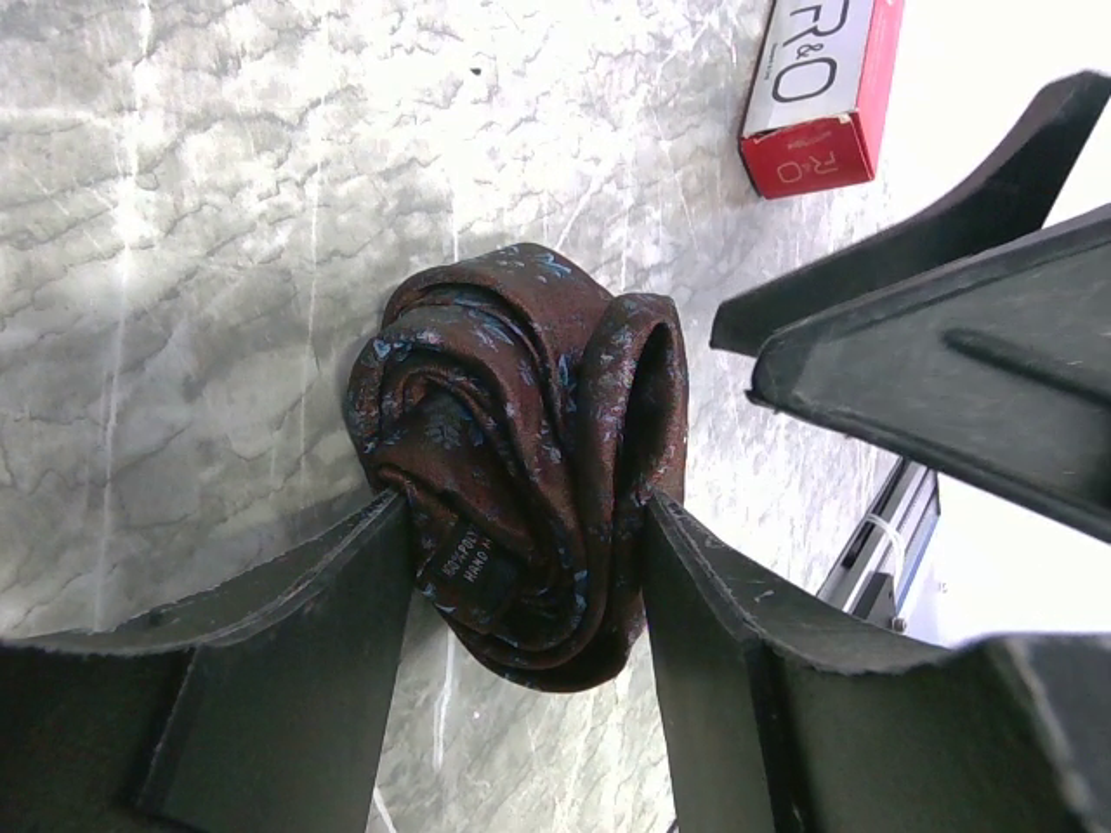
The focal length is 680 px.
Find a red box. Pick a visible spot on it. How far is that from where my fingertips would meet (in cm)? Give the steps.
Where the fingertips would meet: at (526, 501), depth ≈ 14.9 cm
Red box: at (811, 134), depth ≈ 27.8 cm
Forward = object depth - fingertip depth = 27.8 - 14.9 = 12.9 cm
Right of the fingertips ≈ 11.3 cm
Down from the fingertips ≈ -13.6 cm
Distance = √(forward² + right² + down²) = √(12.9² + 11.3² + (-13.6)²) = 21.9 cm
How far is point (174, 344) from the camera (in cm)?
12.1
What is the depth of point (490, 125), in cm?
18.1
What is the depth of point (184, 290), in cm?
12.2
